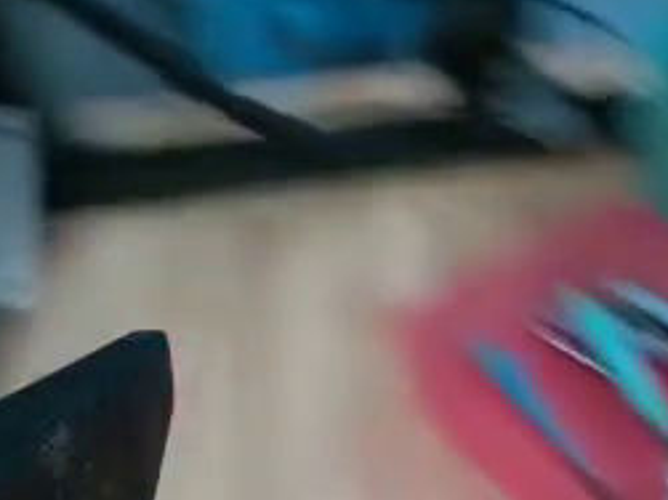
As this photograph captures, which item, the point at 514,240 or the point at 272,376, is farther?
the point at 514,240

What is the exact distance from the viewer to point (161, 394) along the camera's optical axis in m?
0.11

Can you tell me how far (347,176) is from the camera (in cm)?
71.7

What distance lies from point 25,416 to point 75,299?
57.7 centimetres

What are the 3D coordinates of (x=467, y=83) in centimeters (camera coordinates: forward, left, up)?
(68.6, -10.7, 13.3)

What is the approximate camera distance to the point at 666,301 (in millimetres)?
531

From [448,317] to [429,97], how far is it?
258 mm

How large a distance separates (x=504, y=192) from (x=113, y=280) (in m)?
0.30

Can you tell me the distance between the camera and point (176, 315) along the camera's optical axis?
607 millimetres

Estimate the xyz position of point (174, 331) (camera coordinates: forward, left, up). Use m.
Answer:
(0.595, 0.105, -0.054)

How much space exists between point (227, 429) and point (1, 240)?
26.2cm

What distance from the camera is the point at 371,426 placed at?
0.50m

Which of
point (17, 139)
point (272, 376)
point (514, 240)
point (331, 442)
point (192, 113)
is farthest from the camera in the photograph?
point (192, 113)

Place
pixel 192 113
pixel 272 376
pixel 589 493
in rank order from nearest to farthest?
pixel 589 493 → pixel 272 376 → pixel 192 113

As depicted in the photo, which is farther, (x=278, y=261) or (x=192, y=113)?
(x=192, y=113)

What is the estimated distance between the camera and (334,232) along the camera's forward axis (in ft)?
2.16

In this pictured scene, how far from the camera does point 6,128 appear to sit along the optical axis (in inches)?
26.97

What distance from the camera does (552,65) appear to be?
74.2cm

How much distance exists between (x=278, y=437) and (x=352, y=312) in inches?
4.31

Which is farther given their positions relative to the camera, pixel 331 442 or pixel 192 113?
pixel 192 113

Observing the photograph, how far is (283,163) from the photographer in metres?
0.73

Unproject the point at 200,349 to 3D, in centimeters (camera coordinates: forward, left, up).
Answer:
(57.7, 8.5, -6.5)
